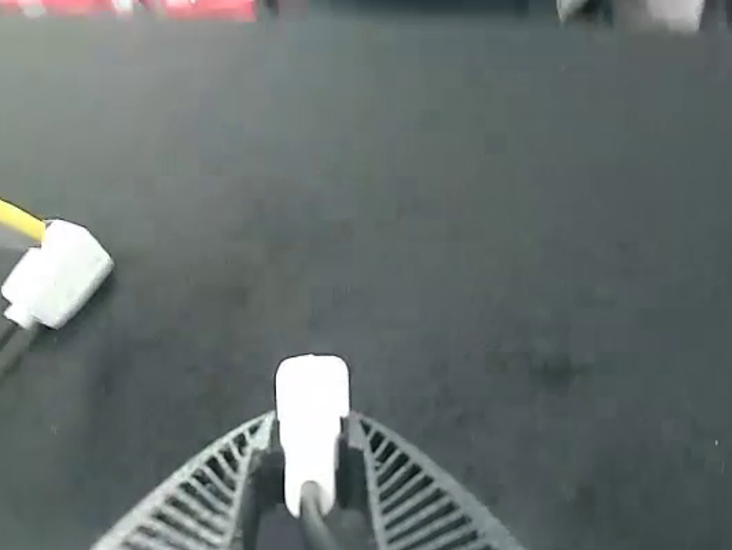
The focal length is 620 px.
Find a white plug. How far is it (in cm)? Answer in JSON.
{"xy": [312, 381], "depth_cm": 12.5}
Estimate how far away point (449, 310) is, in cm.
27.0
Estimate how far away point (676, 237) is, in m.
0.265
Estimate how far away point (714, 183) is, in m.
0.275
